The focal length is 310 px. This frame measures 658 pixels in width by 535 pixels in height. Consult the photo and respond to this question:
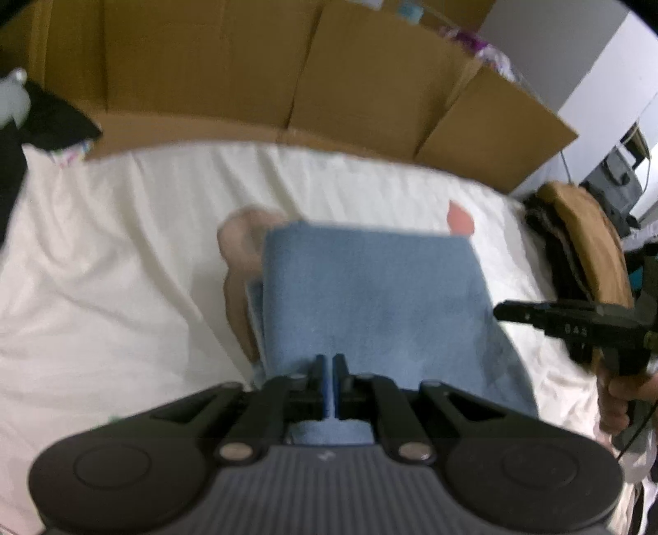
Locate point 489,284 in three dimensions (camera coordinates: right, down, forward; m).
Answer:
(0.189, 0.009, 0.324)

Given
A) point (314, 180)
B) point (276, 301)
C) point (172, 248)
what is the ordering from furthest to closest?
point (314, 180) → point (172, 248) → point (276, 301)

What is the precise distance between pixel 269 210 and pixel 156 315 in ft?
0.457

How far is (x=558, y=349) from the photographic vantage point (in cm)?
30.5

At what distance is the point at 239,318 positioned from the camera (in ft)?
0.699

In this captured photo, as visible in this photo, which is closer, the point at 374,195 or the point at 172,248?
the point at 172,248

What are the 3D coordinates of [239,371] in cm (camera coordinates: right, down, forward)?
(-6.1, 6.5, 19.3)

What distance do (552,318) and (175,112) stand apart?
0.512 metres

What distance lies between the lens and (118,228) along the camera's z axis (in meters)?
0.213

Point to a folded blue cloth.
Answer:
[370, 296]

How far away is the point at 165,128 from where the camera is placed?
32.9cm

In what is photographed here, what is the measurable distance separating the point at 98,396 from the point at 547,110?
56.9 cm

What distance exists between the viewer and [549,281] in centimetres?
37.2

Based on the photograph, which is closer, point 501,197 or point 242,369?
point 242,369

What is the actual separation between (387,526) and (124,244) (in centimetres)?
25.6

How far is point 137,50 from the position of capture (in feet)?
0.825

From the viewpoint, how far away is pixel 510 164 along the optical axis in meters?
0.402

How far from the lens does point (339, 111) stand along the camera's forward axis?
373mm
